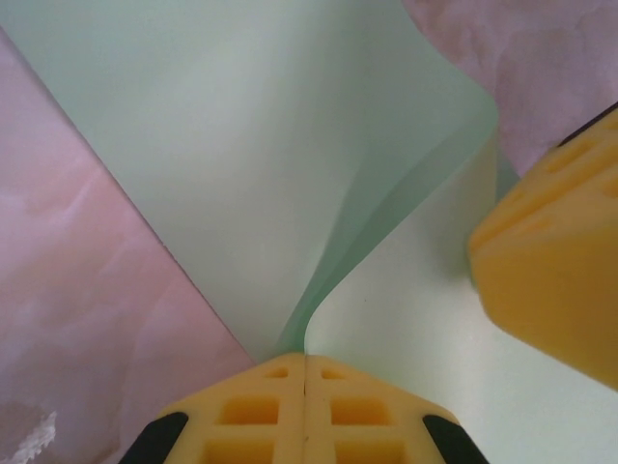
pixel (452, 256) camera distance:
111 millimeters
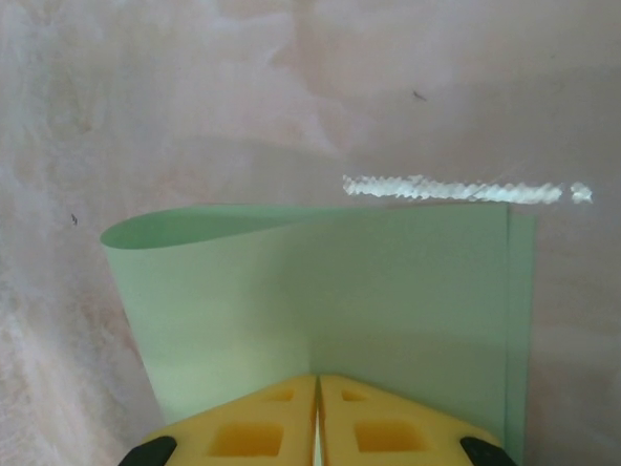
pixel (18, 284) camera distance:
222 millimeters
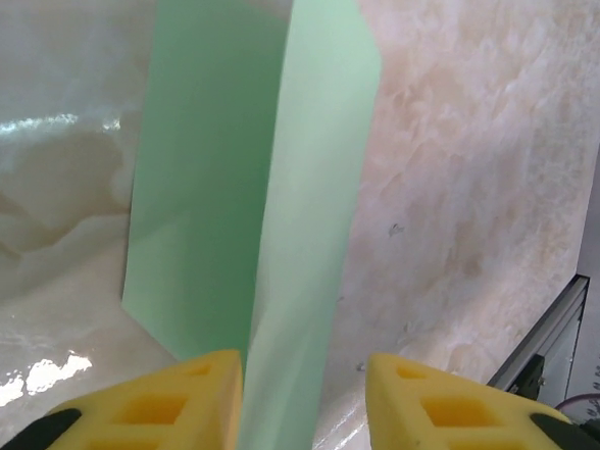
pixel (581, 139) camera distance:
435 millimeters
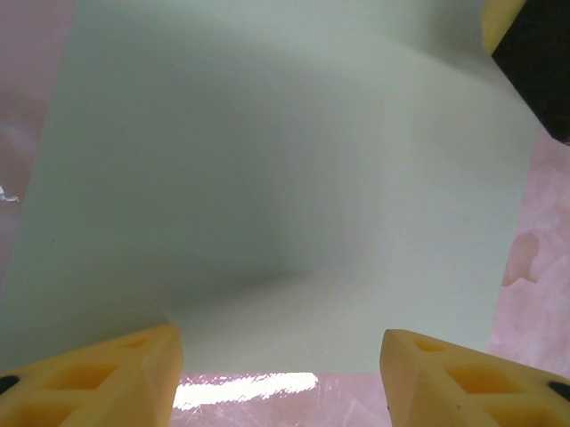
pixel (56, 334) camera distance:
84 millimeters
